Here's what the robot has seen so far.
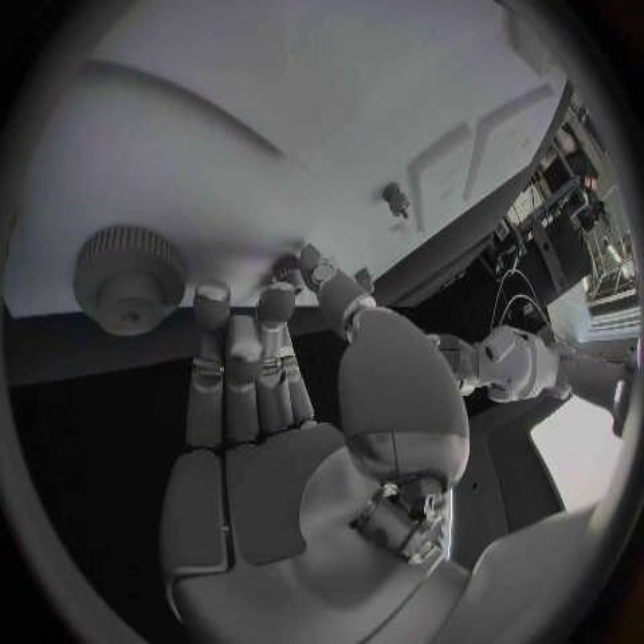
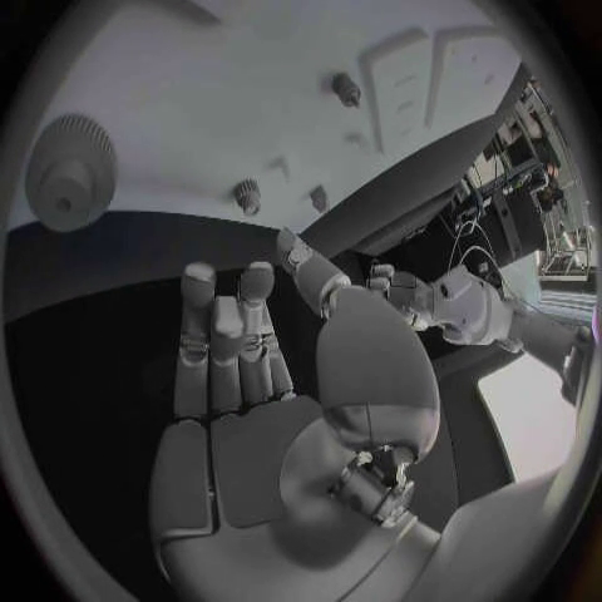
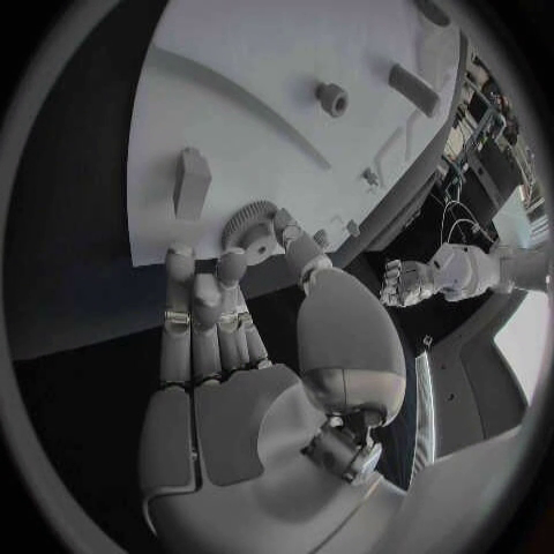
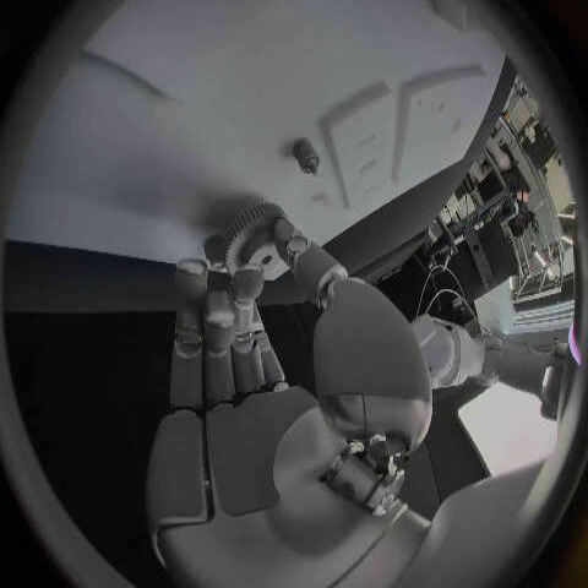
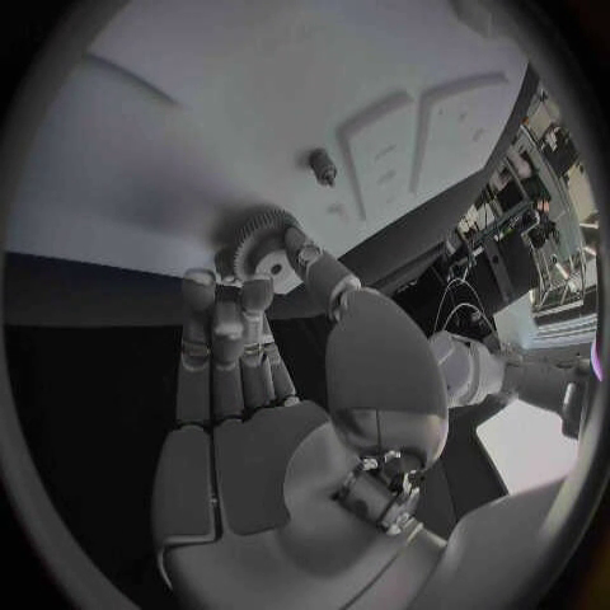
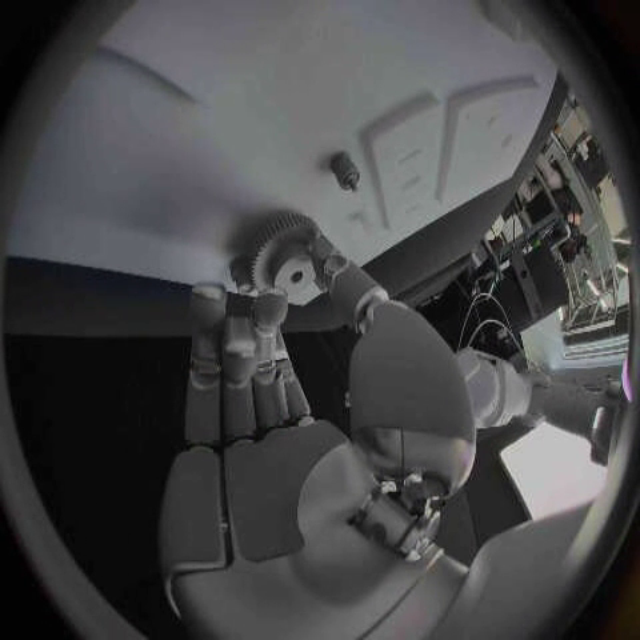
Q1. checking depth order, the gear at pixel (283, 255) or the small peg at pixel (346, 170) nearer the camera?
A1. The small peg

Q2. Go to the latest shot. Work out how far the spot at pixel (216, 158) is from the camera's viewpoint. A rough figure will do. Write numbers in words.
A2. Sixty-six millimetres

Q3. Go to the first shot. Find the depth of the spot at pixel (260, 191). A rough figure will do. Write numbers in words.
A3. Seventy-three millimetres

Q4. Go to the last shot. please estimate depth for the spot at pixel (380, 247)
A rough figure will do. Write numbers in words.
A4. Two hundred twenty millimetres

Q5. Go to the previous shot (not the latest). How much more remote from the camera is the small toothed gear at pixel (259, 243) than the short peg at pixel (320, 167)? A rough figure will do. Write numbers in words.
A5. Thirty-six millimetres

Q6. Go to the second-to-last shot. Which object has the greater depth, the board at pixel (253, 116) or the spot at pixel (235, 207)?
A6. The spot at pixel (235, 207)

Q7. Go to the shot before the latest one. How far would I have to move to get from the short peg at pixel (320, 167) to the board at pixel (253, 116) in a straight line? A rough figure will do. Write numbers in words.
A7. Forty-six millimetres

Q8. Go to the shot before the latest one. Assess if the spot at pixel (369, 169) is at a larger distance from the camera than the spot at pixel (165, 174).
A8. Yes

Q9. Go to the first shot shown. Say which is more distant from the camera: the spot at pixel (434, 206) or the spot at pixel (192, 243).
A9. The spot at pixel (434, 206)

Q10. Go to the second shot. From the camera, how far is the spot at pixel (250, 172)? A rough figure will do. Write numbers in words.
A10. One hundred twenty millimetres

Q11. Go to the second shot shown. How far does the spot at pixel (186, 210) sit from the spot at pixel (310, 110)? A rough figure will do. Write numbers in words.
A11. One hundred fifteen millimetres

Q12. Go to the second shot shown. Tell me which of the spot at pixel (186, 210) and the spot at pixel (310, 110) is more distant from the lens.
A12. The spot at pixel (186, 210)

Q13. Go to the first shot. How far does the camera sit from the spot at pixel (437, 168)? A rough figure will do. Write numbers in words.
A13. Ninety-one millimetres

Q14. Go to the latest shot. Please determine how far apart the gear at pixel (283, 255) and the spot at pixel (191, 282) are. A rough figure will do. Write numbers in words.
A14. Eighty-four millimetres

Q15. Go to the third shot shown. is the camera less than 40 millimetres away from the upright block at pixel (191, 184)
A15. No

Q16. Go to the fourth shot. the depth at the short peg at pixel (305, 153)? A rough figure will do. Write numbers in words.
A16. Ninety millimetres

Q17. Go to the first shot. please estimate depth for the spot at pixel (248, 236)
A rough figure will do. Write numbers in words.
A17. Ninety-four millimetres

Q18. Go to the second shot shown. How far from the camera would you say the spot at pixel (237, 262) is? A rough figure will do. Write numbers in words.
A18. Two hundred eighty-six millimetres

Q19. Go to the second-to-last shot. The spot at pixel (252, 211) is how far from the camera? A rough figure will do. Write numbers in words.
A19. One hundred fifteen millimetres

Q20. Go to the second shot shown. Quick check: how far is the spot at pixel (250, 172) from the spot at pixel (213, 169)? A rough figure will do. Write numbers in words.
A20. Thirty-one millimetres

